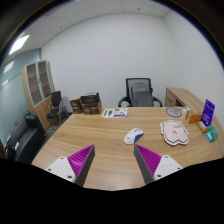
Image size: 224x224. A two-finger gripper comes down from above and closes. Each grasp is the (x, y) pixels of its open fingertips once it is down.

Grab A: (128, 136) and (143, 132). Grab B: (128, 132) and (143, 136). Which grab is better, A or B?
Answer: B

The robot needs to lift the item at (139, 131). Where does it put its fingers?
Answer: [[122, 138], [139, 139]]

